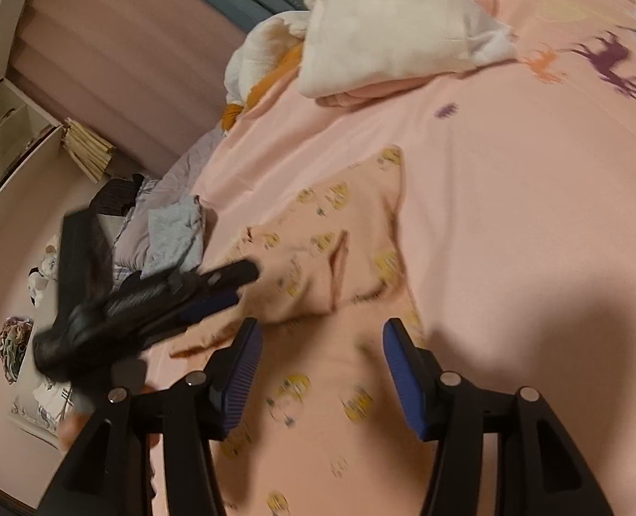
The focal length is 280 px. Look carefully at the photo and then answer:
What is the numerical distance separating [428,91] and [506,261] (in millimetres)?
215

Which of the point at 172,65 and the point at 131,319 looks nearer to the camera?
the point at 131,319

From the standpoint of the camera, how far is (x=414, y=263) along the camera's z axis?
17.6 centimetres

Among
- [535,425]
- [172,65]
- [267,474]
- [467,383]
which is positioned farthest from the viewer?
[172,65]

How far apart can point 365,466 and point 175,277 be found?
0.155m

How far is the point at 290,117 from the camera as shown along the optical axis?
1.363 ft

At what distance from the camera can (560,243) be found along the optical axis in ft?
0.350

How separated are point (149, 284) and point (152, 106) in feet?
4.518

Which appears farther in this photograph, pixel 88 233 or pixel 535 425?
pixel 88 233

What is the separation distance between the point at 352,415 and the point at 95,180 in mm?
1821

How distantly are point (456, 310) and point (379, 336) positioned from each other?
0.167 feet

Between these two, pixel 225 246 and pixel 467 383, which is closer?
pixel 467 383

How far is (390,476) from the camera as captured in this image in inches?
4.44

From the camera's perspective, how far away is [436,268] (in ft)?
0.533

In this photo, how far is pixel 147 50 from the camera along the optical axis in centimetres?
82.1

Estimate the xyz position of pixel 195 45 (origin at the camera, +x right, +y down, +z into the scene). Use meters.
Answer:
(-0.515, -0.877, 0.845)

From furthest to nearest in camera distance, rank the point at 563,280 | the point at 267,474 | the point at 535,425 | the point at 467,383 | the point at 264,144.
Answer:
the point at 264,144
the point at 267,474
the point at 563,280
the point at 467,383
the point at 535,425

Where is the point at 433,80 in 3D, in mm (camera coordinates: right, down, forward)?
(123, -190, 241)

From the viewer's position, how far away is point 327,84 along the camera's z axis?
313 mm

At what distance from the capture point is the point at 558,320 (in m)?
0.094

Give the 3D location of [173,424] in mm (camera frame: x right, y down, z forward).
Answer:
(-37, 43, 57)

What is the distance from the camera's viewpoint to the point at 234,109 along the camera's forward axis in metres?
0.889

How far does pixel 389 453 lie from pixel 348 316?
9.8 cm
